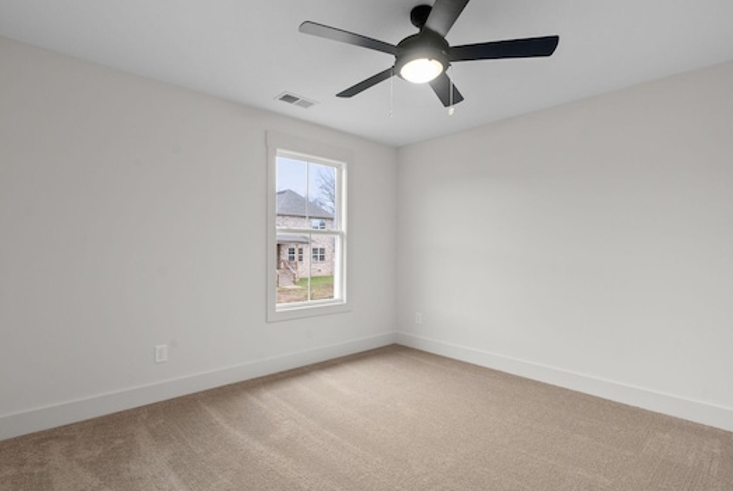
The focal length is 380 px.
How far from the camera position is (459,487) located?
1.99 meters

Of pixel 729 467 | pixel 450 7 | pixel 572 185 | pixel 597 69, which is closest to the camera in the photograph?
pixel 450 7

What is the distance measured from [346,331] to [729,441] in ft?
10.3

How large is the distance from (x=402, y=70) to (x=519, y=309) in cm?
262

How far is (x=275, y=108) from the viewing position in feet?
11.6

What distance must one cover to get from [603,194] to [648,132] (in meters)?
0.54

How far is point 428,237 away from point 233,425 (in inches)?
112

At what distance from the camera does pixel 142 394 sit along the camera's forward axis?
2.86 m

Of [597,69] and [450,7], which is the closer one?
[450,7]

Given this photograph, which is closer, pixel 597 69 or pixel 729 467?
pixel 729 467

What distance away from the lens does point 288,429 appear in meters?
2.55

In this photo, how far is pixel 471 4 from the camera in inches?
79.4

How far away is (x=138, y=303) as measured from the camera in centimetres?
286

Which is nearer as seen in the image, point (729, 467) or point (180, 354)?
point (729, 467)

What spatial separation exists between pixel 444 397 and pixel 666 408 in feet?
5.23

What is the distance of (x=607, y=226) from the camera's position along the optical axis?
3.21 m

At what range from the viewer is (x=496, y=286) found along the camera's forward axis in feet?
12.9

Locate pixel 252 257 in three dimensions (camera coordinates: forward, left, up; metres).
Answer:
(3.52, 1.04, -0.11)

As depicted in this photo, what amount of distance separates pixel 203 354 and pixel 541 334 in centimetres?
300

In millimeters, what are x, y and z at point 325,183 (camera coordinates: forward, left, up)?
(4278, 457, 698)

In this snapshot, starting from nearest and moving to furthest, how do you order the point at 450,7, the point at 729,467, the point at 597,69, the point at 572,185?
the point at 450,7, the point at 729,467, the point at 597,69, the point at 572,185

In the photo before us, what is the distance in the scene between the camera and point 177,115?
305 cm

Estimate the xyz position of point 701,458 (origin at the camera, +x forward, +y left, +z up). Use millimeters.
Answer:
(2294, -1952, -1237)
